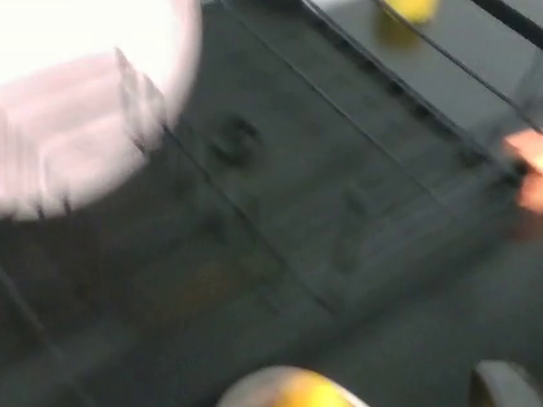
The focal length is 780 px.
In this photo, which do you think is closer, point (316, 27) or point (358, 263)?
point (358, 263)

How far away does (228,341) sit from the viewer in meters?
0.522

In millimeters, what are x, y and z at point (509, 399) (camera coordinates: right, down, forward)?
(30, 24, 98)

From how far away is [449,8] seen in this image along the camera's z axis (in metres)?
0.856

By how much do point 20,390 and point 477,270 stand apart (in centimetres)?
32.8

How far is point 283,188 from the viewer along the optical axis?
0.633 m

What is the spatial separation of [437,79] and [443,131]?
83 millimetres

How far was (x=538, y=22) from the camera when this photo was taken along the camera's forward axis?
0.837m

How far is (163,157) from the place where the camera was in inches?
25.78

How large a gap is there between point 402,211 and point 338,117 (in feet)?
0.414

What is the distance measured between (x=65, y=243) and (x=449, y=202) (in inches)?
11.84

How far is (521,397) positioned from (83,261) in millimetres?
499

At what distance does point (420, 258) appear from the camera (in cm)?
58.2

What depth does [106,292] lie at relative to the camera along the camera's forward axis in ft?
1.797

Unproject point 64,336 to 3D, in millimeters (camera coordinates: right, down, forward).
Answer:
(-139, 89, 520)

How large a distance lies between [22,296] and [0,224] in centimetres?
7.8

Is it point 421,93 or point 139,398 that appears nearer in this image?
point 139,398

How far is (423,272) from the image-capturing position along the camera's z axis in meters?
0.571

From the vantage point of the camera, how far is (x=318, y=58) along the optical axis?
2.525 ft

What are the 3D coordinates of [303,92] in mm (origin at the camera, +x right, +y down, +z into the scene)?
(30, -102, 726)
